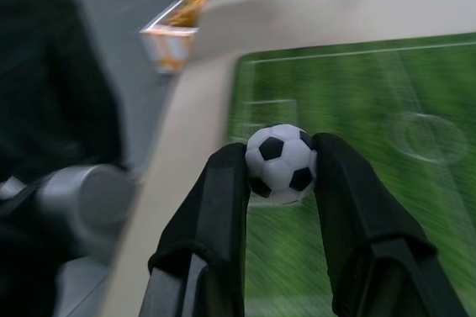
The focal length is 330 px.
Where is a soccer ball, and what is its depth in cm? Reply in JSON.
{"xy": [281, 162], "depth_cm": 8.6}
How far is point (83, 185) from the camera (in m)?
0.326
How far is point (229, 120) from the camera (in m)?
0.223
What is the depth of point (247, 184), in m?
0.087
